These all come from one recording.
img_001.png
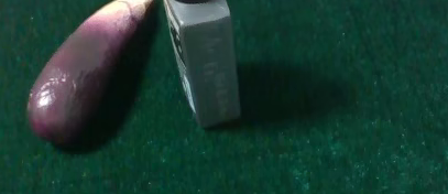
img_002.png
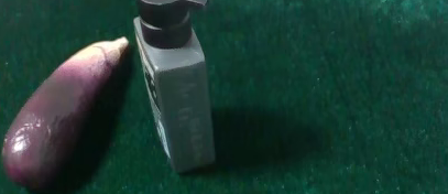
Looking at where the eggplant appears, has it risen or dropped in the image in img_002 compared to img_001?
Dropped
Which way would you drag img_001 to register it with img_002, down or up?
Down
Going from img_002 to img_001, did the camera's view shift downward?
Yes
